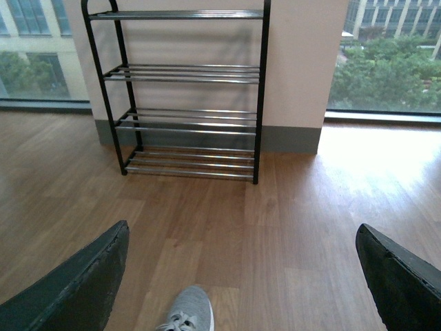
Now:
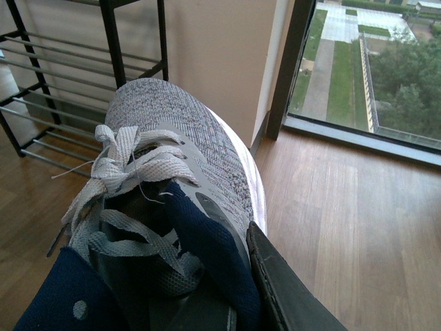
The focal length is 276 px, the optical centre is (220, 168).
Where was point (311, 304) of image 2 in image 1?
on the gripper
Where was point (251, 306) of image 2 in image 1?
on the gripper
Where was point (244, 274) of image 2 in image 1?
on the gripper
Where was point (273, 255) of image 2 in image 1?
on the gripper
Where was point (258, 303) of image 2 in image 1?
on the gripper
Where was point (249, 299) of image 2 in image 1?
on the gripper
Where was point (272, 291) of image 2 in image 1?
on the gripper
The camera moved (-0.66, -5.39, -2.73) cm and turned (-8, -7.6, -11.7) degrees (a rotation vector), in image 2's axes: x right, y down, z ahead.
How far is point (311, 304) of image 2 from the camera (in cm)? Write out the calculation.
Same point in image 1: it moves with the camera, so can't triangulate
Depth ~ 6.2 cm
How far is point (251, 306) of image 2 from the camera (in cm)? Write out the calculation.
Same point in image 1: it moves with the camera, so can't triangulate
Depth ~ 6.5 cm
